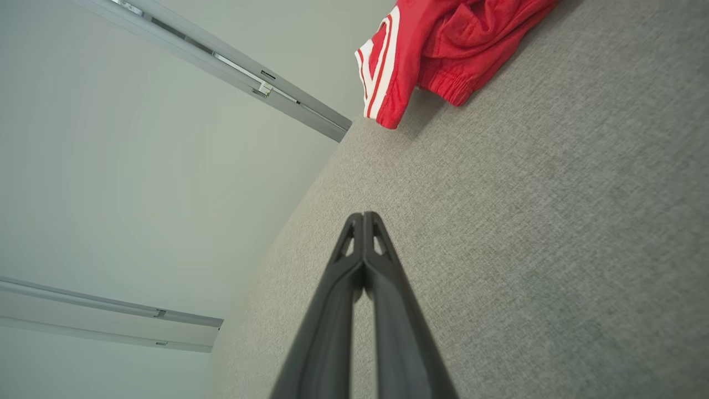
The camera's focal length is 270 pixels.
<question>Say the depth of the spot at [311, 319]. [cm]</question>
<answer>6.4 cm</answer>
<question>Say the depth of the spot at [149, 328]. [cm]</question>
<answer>97.1 cm</answer>
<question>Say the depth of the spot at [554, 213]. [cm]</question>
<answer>13.2 cm</answer>
